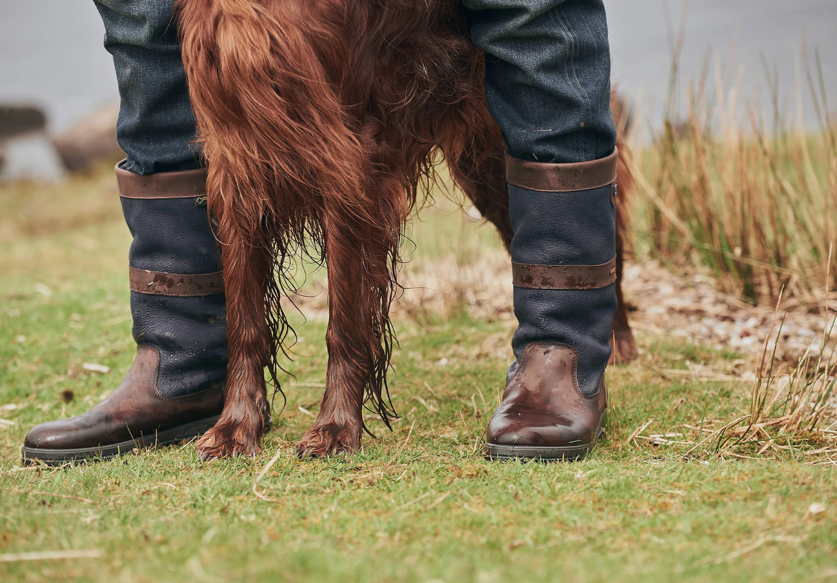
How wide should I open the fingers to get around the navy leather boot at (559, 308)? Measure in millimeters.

108 millimeters

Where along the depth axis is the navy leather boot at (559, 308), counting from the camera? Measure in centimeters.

121.2 centimeters

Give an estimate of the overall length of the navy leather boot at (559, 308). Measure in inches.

12.5 inches

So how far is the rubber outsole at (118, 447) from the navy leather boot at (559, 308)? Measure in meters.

0.508 meters

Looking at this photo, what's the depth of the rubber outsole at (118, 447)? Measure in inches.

49.0 inches

